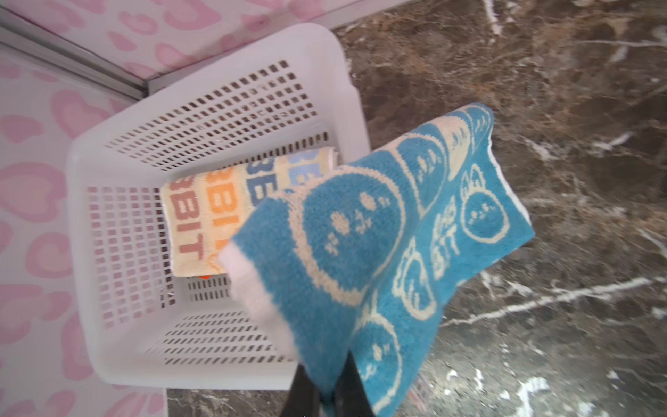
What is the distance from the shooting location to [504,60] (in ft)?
0.760

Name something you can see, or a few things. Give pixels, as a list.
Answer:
- teal towel (360, 253)

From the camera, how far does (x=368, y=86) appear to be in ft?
0.897

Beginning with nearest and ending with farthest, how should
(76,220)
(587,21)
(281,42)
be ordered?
(281,42)
(587,21)
(76,220)

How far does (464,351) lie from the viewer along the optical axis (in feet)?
0.794

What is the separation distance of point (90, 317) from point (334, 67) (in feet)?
1.196

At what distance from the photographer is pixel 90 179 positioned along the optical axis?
0.945 ft

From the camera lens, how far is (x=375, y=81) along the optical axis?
27.1 cm

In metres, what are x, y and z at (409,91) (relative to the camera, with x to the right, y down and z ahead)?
(0.094, -0.121, 0.259)

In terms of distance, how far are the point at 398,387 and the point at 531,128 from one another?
9.85 inches

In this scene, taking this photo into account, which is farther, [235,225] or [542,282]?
[235,225]

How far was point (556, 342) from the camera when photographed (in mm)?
219

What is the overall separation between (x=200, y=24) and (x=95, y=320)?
1.197 ft

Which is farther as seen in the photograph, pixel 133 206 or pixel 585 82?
pixel 133 206

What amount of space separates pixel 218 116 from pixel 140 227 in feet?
0.641

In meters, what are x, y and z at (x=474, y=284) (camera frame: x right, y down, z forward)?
(0.153, 0.073, 0.239)

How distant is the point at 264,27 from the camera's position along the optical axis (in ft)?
1.050

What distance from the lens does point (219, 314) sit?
310 millimetres
